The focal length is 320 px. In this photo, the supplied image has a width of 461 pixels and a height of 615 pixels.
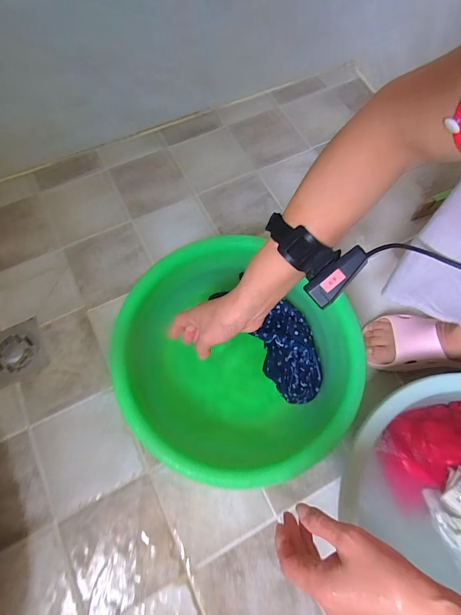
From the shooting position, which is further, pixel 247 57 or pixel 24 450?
pixel 247 57

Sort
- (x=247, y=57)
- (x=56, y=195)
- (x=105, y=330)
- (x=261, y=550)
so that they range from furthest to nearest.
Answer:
(x=247, y=57) > (x=56, y=195) > (x=105, y=330) > (x=261, y=550)

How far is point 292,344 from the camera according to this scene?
517 mm

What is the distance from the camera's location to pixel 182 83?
71.5 centimetres

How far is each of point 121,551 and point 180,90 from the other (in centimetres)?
90.6

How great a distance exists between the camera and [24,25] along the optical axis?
48.4cm

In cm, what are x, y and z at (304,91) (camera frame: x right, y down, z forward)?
(18.6, -54.7, 80.3)

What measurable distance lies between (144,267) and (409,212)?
57.1cm

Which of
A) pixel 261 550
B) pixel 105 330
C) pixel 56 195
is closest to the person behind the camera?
pixel 261 550

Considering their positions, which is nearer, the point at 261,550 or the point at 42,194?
the point at 261,550

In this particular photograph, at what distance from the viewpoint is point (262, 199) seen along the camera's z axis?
693mm

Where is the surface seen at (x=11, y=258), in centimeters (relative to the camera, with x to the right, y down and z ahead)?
(-43.2, -9.8, 61.4)

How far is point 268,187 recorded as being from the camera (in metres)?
0.700

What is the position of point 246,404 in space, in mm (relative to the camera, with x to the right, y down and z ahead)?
(25, 159, 527)

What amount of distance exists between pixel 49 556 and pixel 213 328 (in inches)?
17.21

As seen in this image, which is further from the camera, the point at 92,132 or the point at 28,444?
the point at 92,132

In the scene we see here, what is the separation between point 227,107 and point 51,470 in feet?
2.736

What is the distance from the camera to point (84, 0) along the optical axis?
0.489 m

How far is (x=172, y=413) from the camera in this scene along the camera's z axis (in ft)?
1.594

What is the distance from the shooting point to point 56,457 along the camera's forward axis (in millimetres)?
501

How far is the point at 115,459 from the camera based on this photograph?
51.3cm

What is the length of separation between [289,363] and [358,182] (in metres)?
0.308

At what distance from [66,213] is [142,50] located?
1.141 ft
